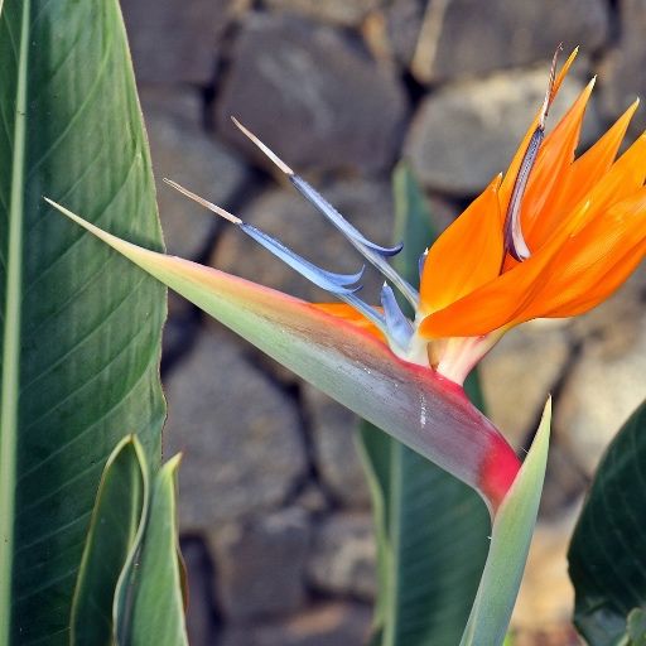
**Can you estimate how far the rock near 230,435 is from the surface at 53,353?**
That's roughly 105.0 cm.

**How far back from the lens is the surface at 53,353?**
63.7 cm.

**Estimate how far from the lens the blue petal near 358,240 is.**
Depth: 60.5 cm.

